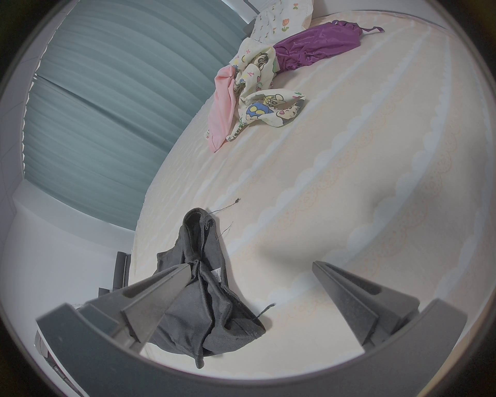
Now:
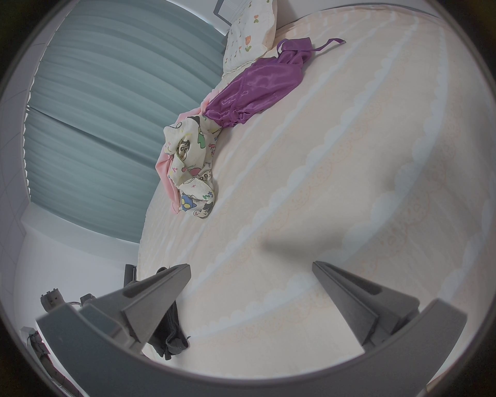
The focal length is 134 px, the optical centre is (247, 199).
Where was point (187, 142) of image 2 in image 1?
[267, 56]
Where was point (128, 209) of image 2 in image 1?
[125, 191]
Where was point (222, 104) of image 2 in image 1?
[294, 44]
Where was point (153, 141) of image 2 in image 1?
[162, 118]
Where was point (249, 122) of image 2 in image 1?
[319, 62]
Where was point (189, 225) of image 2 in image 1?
[252, 143]
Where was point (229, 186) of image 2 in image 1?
[320, 91]
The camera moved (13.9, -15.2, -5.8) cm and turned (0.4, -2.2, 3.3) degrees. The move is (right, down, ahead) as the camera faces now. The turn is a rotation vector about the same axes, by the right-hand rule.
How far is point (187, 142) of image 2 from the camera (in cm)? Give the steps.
Match in image 1: (267, 56)
Lens distortion: too large to triangulate
Depth ≈ 22.6 cm
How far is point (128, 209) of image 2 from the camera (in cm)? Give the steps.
Match in image 1: (125, 191)
Lens distortion: too large to triangulate
Depth ≈ 159.1 cm
